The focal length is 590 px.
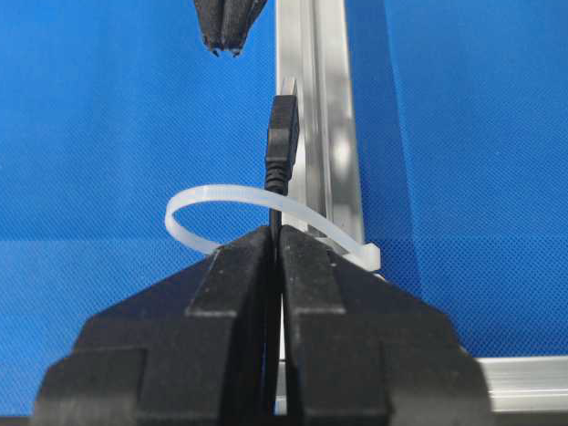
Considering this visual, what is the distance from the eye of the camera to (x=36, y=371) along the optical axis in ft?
0.687

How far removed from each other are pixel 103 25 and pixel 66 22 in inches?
0.78

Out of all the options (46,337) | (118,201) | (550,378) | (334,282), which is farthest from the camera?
(118,201)

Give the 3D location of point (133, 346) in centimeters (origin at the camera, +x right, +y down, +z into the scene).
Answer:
(-1.8, 1.6, 7.2)

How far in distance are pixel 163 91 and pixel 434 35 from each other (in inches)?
5.12

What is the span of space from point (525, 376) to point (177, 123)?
171 millimetres

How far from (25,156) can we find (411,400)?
23.5 cm

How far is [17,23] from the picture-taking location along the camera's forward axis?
297 mm

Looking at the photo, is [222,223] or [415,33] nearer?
[222,223]

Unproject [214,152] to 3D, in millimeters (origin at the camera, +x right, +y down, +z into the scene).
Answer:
(-30, -26, 253)

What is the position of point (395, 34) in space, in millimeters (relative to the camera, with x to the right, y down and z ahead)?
(53, -85, 284)

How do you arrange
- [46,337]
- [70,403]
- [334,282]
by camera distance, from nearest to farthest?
[70,403]
[334,282]
[46,337]

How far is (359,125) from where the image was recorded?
258mm

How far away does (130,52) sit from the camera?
284 mm

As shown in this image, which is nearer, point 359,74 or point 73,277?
point 73,277

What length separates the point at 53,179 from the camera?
250mm

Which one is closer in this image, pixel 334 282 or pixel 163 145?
pixel 334 282

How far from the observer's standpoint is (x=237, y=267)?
0.349ft

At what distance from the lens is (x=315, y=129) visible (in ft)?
0.757

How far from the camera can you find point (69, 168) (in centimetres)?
25.3

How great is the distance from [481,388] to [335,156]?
6.25 inches

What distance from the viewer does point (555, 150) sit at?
24.8 cm

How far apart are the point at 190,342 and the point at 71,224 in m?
0.183
